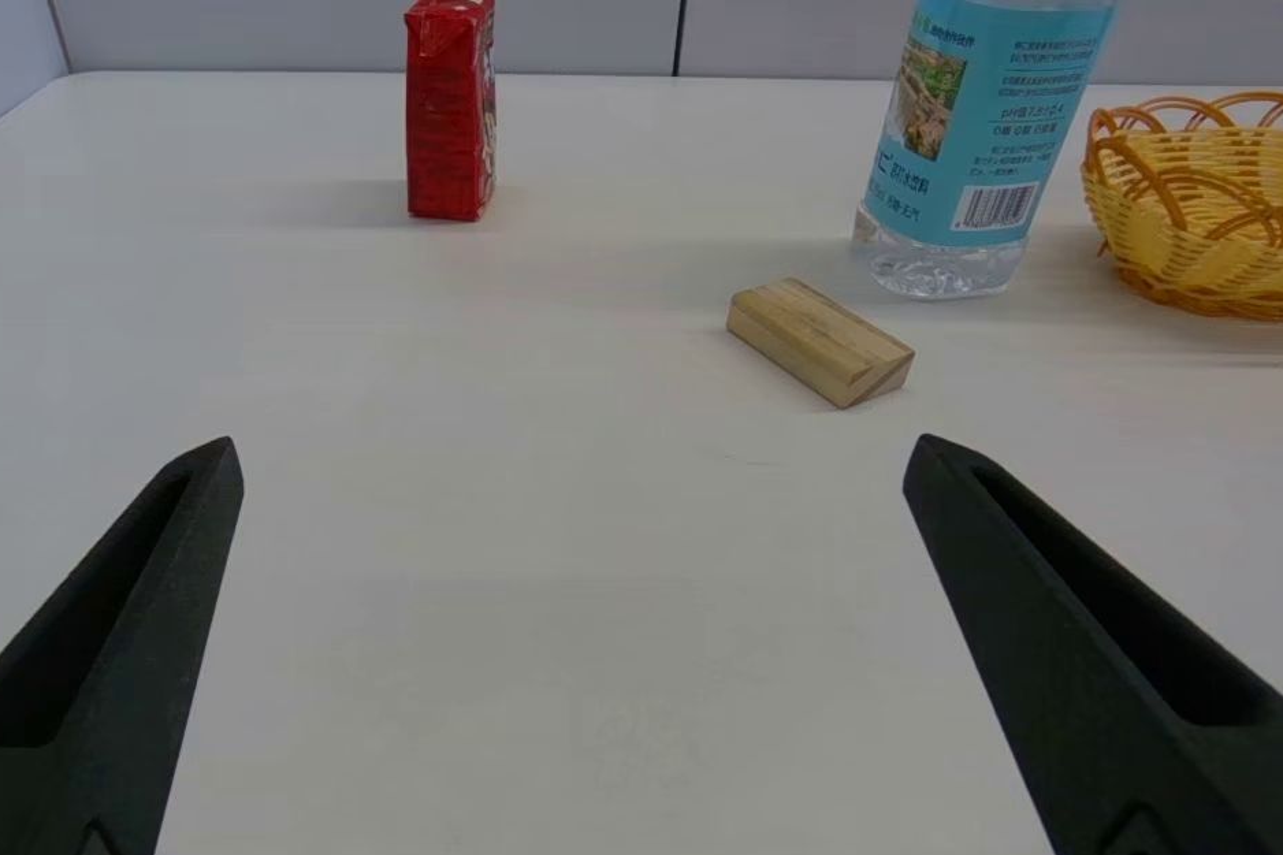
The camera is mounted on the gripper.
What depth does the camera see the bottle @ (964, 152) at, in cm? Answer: approximately 31.9 centimeters
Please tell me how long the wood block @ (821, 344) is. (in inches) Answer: approximately 2.6 inches
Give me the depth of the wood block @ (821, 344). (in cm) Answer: approximately 30.2 centimeters
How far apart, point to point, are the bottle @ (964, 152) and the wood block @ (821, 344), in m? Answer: approximately 0.096 meters
